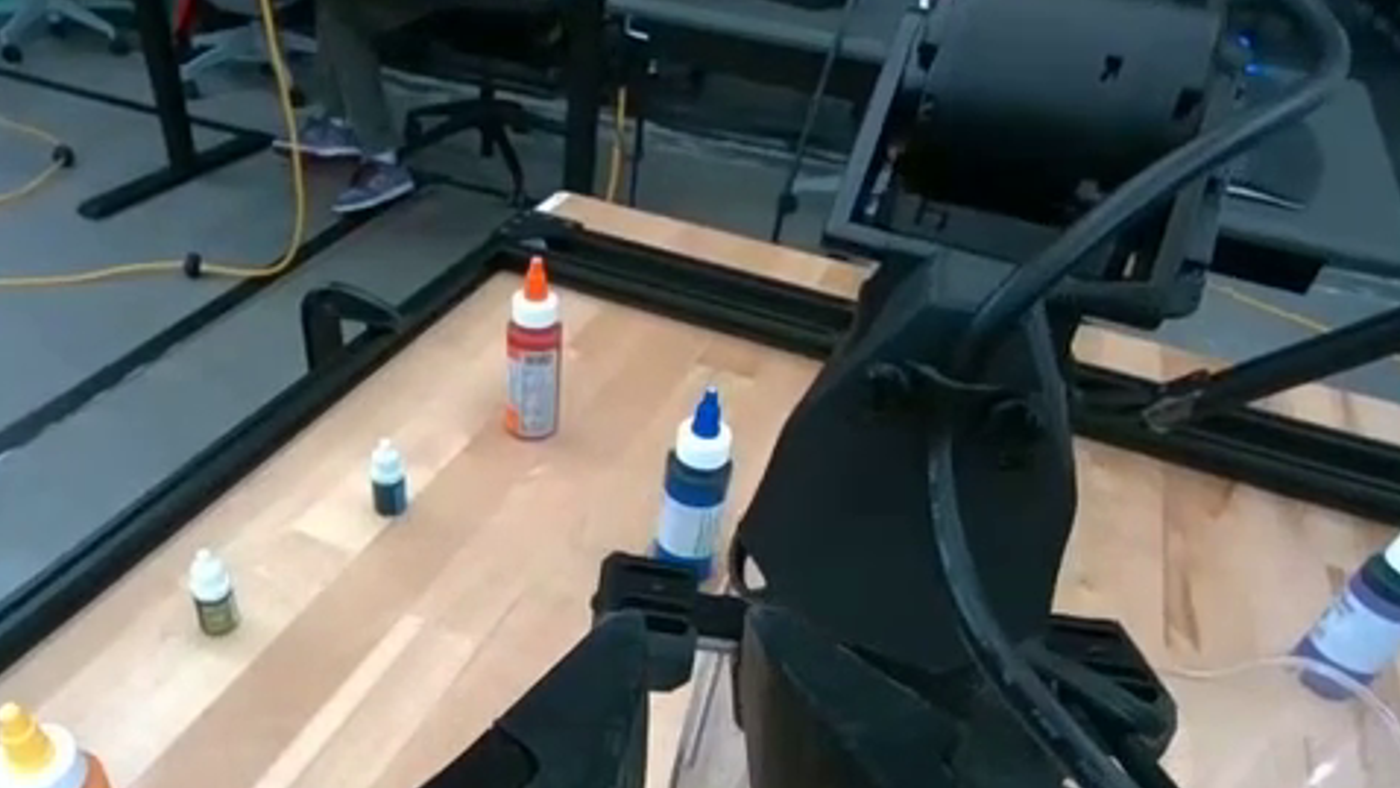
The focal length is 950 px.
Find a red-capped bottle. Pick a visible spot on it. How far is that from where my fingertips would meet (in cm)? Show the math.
Where the fingertips would meet: at (674, 661), depth ≈ 11.0 cm
Red-capped bottle: at (534, 329), depth ≈ 59.6 cm
Ahead = object depth - fingertip depth = 59.6 - 11.0 = 48.6 cm
Right of the fingertips ≈ -4.3 cm
Down from the fingertips ≈ -12.3 cm
Straight-line distance = √(ahead² + right² + down²) = √(48.6² + (-4.3)² + (-12.3)²) = 50.3 cm
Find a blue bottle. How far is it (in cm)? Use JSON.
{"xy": [698, 476], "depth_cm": 50.0}
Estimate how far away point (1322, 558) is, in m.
0.634
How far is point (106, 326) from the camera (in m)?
2.265
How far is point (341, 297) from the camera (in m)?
0.710
